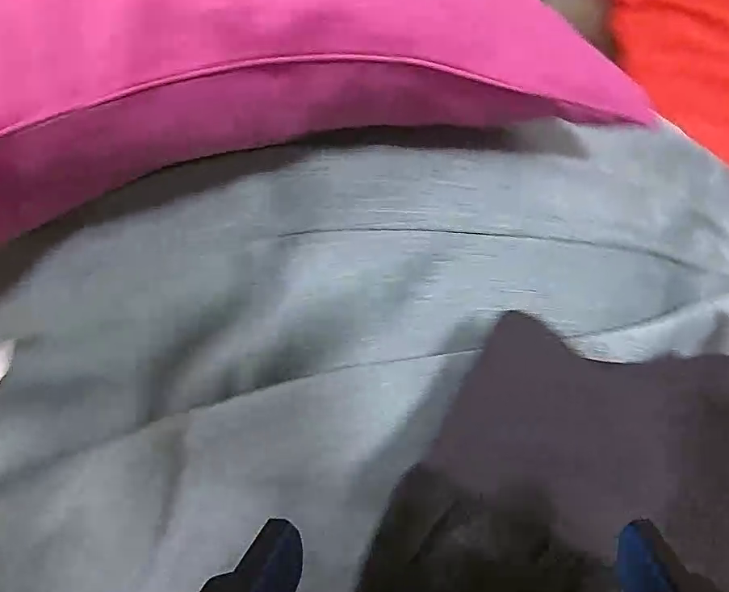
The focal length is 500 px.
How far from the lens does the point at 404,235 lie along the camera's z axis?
22.1 centimetres

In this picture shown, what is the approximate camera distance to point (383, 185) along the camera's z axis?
22.5cm

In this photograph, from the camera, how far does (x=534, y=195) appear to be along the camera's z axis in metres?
0.229

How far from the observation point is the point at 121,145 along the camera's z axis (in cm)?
15.2

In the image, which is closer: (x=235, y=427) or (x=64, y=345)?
(x=235, y=427)

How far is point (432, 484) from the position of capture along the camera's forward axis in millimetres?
145

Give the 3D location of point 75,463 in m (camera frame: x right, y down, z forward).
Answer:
(-0.138, 0.068, 0.195)

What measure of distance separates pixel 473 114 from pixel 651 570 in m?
0.176

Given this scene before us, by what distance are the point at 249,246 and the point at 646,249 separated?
0.639ft

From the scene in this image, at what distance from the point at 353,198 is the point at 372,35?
0.084 m

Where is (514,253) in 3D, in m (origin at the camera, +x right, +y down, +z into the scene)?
(0.067, -0.020, 0.219)

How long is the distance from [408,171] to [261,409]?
0.404 ft

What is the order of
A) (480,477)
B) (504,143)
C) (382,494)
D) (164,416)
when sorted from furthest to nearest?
(504,143) → (164,416) → (382,494) → (480,477)

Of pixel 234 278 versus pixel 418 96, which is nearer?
pixel 418 96

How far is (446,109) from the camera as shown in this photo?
186mm

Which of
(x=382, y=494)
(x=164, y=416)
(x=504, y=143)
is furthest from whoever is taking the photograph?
(x=504, y=143)

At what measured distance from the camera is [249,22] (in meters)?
0.140

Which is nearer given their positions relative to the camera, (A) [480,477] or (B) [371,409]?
(A) [480,477]

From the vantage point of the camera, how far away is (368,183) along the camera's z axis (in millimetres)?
225

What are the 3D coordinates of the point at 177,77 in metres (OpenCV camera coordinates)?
(-0.060, -0.070, 0.138)

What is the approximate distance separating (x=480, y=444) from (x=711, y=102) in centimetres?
43.0

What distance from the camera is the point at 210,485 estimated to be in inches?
7.03

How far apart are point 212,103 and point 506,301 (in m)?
0.146
